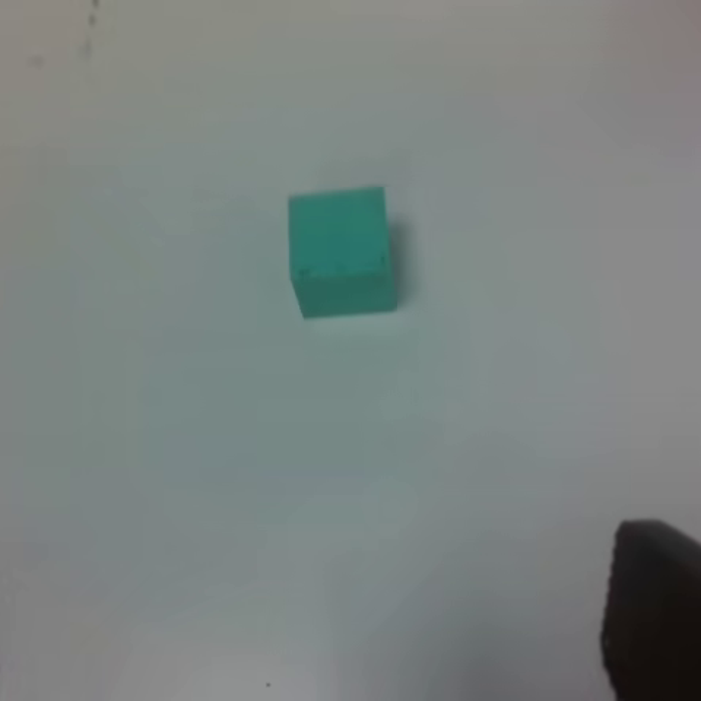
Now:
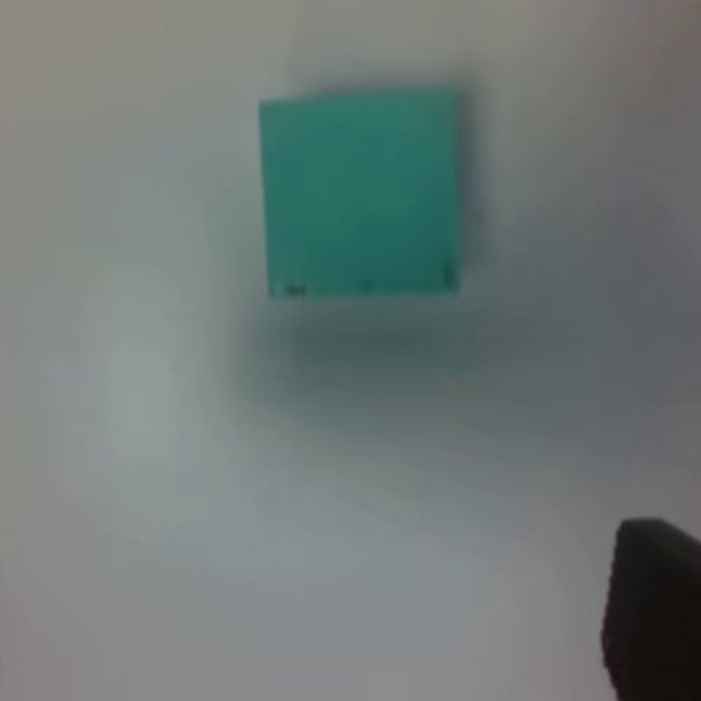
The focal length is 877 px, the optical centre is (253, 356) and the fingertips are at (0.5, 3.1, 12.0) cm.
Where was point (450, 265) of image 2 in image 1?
[386, 256]
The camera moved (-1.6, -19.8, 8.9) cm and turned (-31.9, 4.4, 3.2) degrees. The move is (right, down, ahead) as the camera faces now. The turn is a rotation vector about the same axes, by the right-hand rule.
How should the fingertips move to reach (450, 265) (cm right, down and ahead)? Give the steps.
Same point in image 1: (386, 256)
Lens distortion: small
Corrected for the turn = (386, 256) rotated by (31.9, -4.4, -3.2) degrees = (319, -343)
Parallax in y = -343 - 265 = -608 px
Pixels from centre = -343 - 356 = -699 px
Depth = (focal length * move down - pixels from centre * move ahead) / parallax = (877 * (-19.8) - (-699) * 8.9) / (-608) = (-17364.6 - (-6221.1)) / (-608) = -11143.5 / (-608) = 18.3 cm
Right of the camera = (x - centre x) * depth / focal length = (450 - 253) * 18.3 / 877 = 4.1 cm
Down from the camera = (y - centre y) * depth / focal length = (265 - 356) * 18.3 / 877 = -1.9 cm
Offset = (right, down, depth) - fingertips = (4.1, -1.9, 18.3) - (0.5, 3.1, 12.0) = (3.6, -5.0, 6.3) cm
Between the fingers? no
